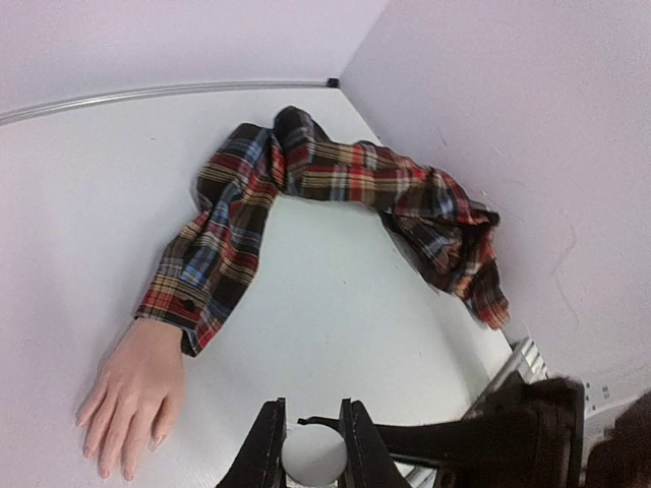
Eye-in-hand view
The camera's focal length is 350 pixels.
### Check whether the point at (144, 459) lies at a greater depth than the point at (514, 428). Reply YES or NO.
YES.

### Guess how far the point at (228, 75) is from the lens. In centimetres, please.
63.1cm.

### Checking: how far is the point at (118, 160) from my camera right now? In centimetres, please.
43.6cm.

